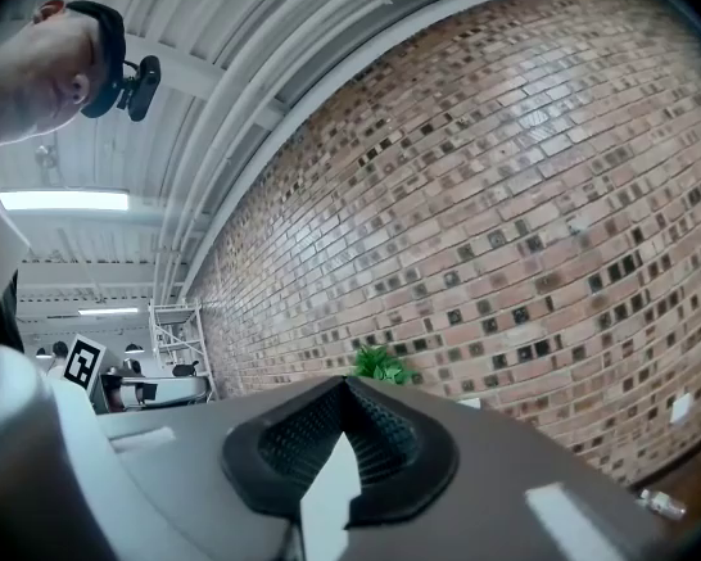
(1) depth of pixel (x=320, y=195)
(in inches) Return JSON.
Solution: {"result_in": 36.5}
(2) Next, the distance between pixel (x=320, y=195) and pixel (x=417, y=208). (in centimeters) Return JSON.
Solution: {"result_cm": 50.8}
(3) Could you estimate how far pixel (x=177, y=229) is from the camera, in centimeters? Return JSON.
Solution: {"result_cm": 165.1}
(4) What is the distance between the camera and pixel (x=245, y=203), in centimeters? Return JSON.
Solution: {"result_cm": 141.5}
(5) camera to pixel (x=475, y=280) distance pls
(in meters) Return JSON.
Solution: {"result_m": 0.547}
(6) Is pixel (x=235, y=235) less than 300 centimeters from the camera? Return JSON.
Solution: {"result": true}
